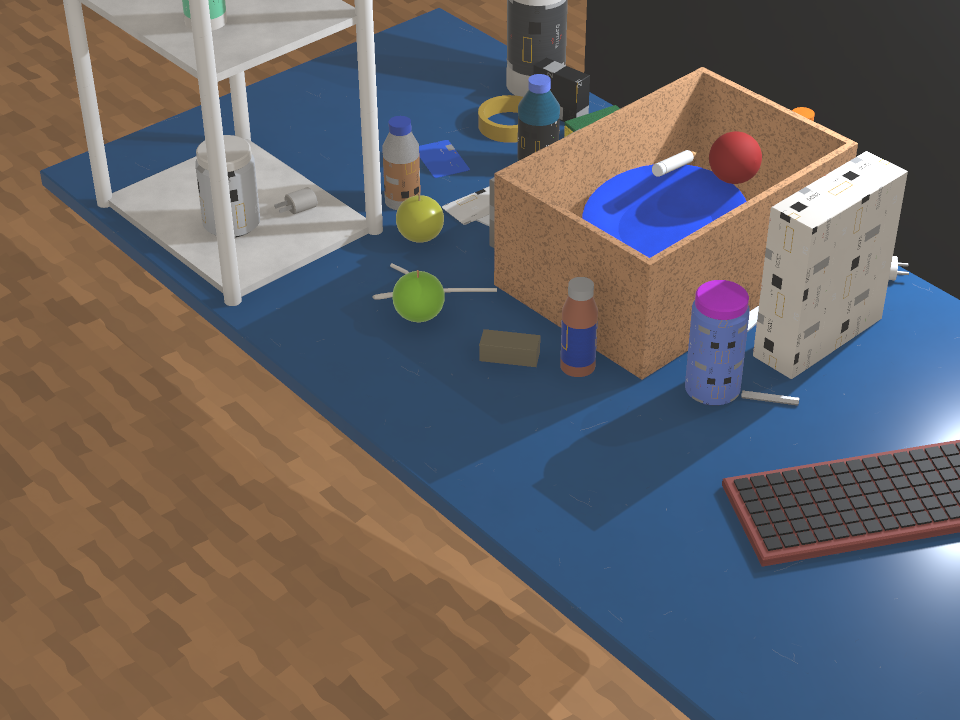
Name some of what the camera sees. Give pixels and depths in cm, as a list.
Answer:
- keyboard (849,503): 193.5 cm

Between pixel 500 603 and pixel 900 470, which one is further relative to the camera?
pixel 500 603

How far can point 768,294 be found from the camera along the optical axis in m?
2.090

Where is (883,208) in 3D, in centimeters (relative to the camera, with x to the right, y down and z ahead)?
(47.5, -17.8, 208.0)

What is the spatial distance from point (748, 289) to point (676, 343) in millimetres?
131

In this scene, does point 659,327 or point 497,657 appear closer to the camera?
point 659,327

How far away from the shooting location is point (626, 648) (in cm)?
179.8

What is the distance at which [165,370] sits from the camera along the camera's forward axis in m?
3.431

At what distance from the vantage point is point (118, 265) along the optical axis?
3699 mm

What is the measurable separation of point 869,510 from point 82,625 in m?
1.492

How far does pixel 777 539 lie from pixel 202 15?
0.860 meters

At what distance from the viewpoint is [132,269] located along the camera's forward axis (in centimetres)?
368.8

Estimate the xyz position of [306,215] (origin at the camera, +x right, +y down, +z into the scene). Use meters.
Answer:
(-0.234, -0.194, 2.380)

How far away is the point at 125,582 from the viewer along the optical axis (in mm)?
2993

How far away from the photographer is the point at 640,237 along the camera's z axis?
7.326 ft

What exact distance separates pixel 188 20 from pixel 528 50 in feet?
2.032

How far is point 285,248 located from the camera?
232.1 centimetres

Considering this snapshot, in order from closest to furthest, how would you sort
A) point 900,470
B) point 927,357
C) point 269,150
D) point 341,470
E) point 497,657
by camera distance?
point 900,470 < point 927,357 < point 269,150 < point 497,657 < point 341,470
